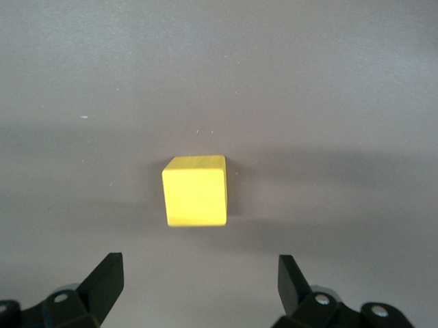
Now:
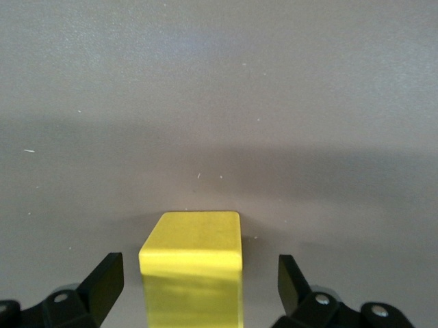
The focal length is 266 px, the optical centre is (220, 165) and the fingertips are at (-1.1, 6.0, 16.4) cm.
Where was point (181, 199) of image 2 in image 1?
[186, 148]
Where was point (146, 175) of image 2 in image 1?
[162, 131]
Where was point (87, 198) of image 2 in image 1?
[121, 149]
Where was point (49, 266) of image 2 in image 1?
[96, 198]
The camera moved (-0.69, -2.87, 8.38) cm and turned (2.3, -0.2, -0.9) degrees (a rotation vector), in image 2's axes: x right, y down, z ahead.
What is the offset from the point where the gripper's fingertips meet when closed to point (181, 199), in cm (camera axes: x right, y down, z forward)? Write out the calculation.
In image 1: (186, 148)
Lens distortion: small
Corrected for the turn = (186, 148) rotated by (-2.3, 0.2, 0.9) degrees = (187, 158)
Disparity in y = 158 − 199 = -41 px
Pixels from centre = 158 − 165 = -7 px
Depth = (focal length × move down − pixels from centre × move ahead) ÷ disparity = (266 × (-2.87) − (-7) × 8.38) ÷ (-41) = (-763.42 − (-58.66)) ÷ (-41) = -704.76 ÷ (-41) = 17.2 cm
Right of the camera = (x − centre x) × depth ÷ focal length = (181 − 220) × 17.2 ÷ 266 = -2.5 cm
Down from the camera = (y − centre y) × depth ÷ focal length = (199 − 165) × 17.2 ÷ 266 = 2.2 cm
From the fingertips = (right, down, depth) − fingertips = (-2.5, 2.2, 17.2) − (-1.1, 6.0, 16.4) = (-1.4, -3.8, 0.8) cm
Would the fingertips close on that exact spot? no
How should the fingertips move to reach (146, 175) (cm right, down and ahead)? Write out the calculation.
In image 1: (162, 131)
Lens distortion: small
Corrected for the turn = (162, 131) rotated by (-2.3, 0.2, 0.9) degrees = (164, 141)
Disparity in y = 141 − 175 = -34 px
Pixels from centre = 141 − 165 = -24 px
Depth = (focal length × move down − pixels from centre × move ahead) ÷ disparity = (266 × (-2.87) − (-24) × 8.38) ÷ (-34) = (-763.42 − (-201.12)) ÷ (-34) = -562.3 ÷ (-34) = 16.5 cm
Right of the camera = (x − centre x) × depth ÷ focal length = (146 − 220) × 16.5 ÷ 266 = -4.6 cm
Down from the camera = (y − centre y) × depth ÷ focal length = (175 − 165) × 16.5 ÷ 266 = 0.6 cm
From the fingertips = (right, down, depth) − fingertips = (-4.6, 0.6, 16.5) − (-1.1, 6.0, 16.4) = (-3.5, -5.4, 0.1) cm
Would the fingertips close on that exact spot? no
